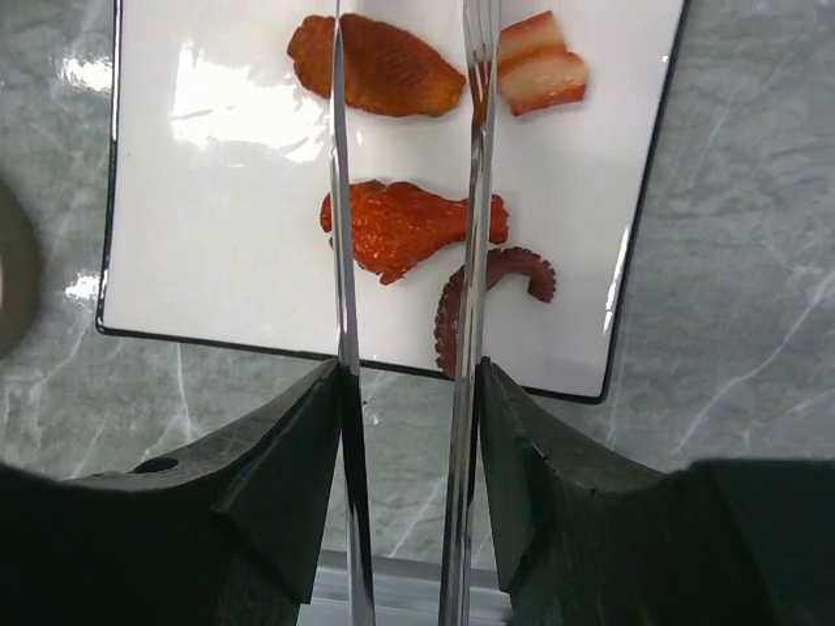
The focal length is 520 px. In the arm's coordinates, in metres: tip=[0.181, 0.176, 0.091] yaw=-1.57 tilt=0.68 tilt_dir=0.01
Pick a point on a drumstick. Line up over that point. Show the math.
Drumstick: pixel (398, 227)
Where the gripper would land: (418, 321)
Offset right in the picture ≈ -0.007 m
Offset up in the picture ≈ 0.040 m
Picture right, in the arm's axes = (cos(yaw), sin(yaw)) = (cos(-1.57), sin(-1.57)) = (0.001, -1.000)
Picture up, in the arm's axes = (-sin(yaw), cos(yaw)) = (1.000, 0.001)
Move = offset right · picture right + offset up · picture up = -0.007 · (0.001, -1.000) + 0.040 · (1.000, 0.001) = (0.040, 0.007) m
Goal = tip + move = (0.181, 0.176) + (0.040, 0.007) = (0.221, 0.183) m
Distance to move = √(0.040² + 0.007²) = 0.041 m
Lined up already (within 0.02 m)? 0.041 ≥ 0.02, so no
